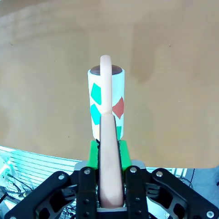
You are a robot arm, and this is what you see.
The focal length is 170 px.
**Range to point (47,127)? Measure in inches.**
About 18.9in.

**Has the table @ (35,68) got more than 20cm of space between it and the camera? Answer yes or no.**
yes

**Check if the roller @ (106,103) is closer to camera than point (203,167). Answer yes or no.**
yes

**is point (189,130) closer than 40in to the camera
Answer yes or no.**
yes

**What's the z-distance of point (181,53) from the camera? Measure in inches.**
Its depth is about 12.9in.

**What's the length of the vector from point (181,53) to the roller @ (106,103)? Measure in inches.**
About 10.0in.

